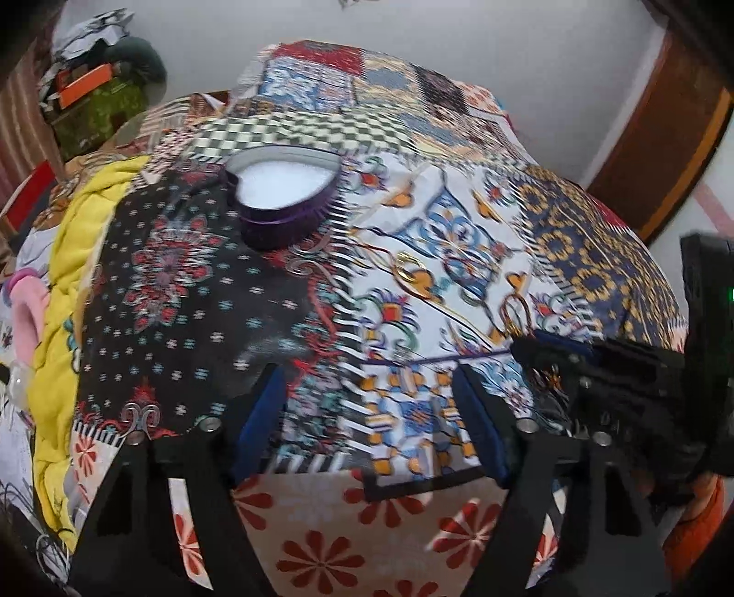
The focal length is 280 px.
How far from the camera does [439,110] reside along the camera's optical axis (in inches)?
22.17

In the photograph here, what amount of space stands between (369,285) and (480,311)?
0.263 feet

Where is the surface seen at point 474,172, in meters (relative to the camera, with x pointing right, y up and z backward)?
(0.111, 0.128, -0.260)

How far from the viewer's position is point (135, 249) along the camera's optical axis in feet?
0.595

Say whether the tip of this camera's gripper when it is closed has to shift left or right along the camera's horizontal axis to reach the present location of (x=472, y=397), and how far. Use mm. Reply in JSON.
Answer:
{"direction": "right", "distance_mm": 37}

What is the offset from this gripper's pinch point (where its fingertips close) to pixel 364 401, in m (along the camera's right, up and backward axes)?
(-0.001, -0.017, -0.003)

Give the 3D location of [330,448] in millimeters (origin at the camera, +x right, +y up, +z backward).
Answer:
(-18, -72, -118)

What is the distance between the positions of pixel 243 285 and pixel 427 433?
13.3cm

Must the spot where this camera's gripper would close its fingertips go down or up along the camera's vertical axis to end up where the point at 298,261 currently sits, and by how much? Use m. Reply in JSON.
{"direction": "up", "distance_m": 0.058}

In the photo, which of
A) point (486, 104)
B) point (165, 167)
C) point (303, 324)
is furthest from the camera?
point (486, 104)

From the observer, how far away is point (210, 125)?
251mm

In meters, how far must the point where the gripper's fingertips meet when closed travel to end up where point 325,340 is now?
0.031

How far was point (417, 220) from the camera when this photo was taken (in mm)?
232

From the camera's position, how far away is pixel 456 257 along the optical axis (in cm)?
21.5

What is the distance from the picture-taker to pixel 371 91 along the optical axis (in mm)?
517

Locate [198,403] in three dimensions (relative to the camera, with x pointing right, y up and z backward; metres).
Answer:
(-0.086, -0.055, -0.118)

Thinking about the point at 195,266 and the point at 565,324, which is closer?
the point at 195,266

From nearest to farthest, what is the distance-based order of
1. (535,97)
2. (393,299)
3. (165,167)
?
(393,299)
(165,167)
(535,97)

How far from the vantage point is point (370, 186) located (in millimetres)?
243

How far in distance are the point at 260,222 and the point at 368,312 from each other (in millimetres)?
90

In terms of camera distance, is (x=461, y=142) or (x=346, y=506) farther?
(x=461, y=142)

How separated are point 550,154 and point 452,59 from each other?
1.047 meters

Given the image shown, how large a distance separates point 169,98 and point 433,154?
5.559 feet

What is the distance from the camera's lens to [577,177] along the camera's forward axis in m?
1.698

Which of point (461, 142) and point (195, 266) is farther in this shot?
point (461, 142)

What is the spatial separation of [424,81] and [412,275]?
0.685 m

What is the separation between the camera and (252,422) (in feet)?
0.251
